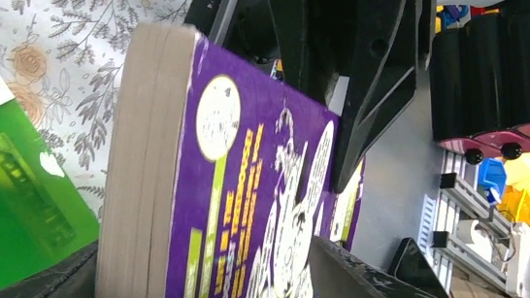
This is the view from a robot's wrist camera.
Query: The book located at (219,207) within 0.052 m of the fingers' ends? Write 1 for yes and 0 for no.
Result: 1
